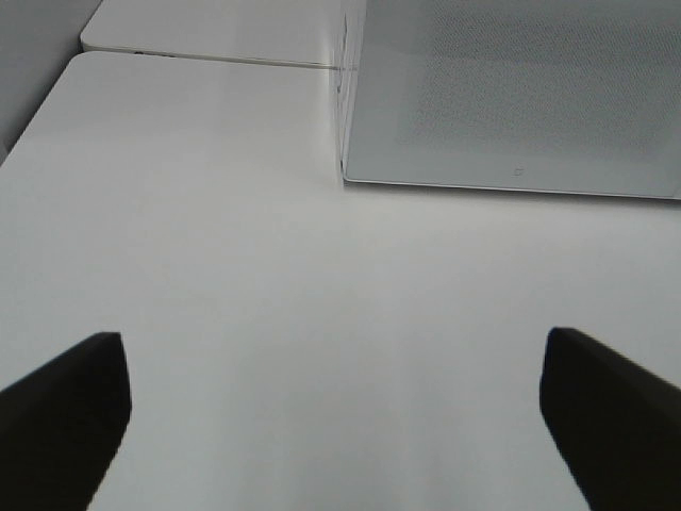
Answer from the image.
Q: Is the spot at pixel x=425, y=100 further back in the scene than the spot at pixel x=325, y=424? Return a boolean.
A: True
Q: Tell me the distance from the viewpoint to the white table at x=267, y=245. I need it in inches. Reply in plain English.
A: Depth: 18.6 inches.
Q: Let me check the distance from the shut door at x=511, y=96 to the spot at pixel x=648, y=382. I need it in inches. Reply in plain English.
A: Best guess: 15.5 inches.
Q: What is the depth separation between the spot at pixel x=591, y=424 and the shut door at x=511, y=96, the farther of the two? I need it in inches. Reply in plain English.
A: by 13.6 inches
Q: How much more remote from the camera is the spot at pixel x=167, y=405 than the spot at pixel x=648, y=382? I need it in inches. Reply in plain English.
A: 10.8 inches, approximately.
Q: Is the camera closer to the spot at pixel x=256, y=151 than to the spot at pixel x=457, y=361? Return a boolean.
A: False
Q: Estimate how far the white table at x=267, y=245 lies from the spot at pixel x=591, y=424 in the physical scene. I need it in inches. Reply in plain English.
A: I'd say 15.2 inches.
